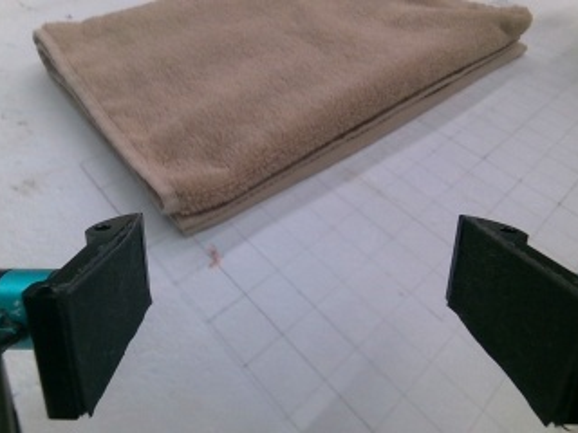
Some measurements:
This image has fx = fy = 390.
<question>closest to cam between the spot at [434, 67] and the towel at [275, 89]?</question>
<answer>The towel at [275, 89]</answer>
